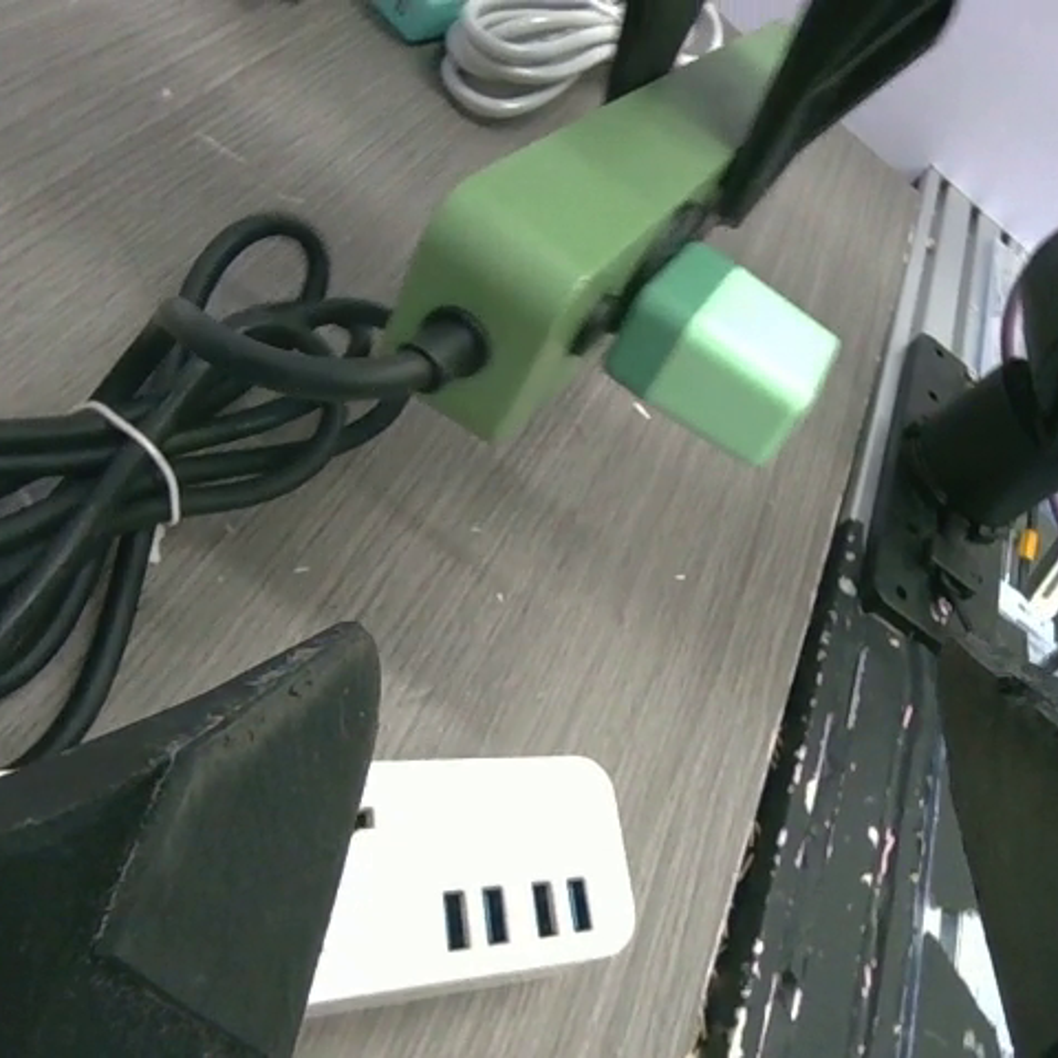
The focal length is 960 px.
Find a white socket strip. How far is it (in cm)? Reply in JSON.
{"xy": [488, 887], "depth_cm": 21.6}
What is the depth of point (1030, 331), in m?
0.383
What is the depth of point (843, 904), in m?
0.309
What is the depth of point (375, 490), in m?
0.287
